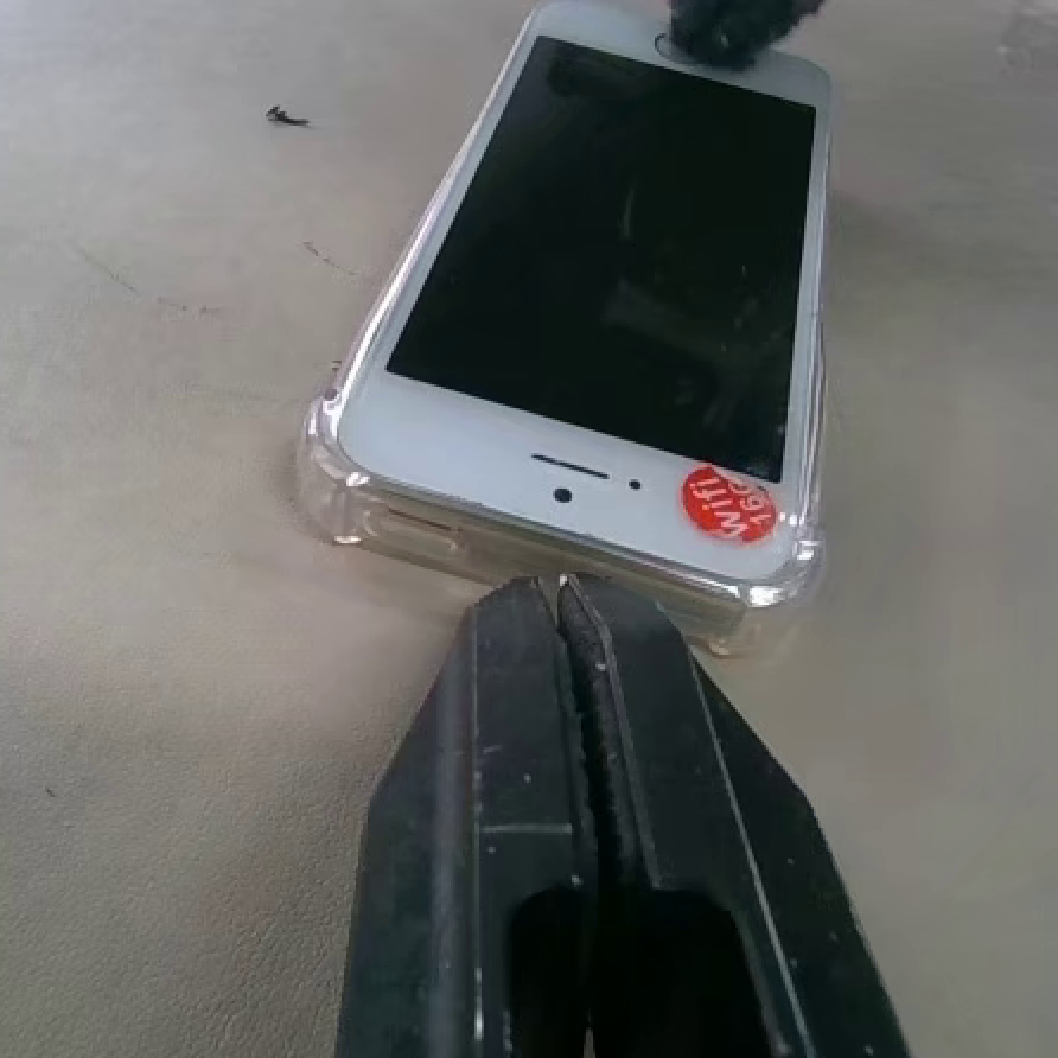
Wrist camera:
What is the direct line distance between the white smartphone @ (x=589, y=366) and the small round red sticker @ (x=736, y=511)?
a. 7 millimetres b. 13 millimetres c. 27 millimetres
c

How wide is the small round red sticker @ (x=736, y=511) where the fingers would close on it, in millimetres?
11 millimetres

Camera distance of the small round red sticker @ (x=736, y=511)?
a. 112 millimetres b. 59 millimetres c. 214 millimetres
a

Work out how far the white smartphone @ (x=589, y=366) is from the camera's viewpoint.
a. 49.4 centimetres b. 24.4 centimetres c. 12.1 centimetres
c

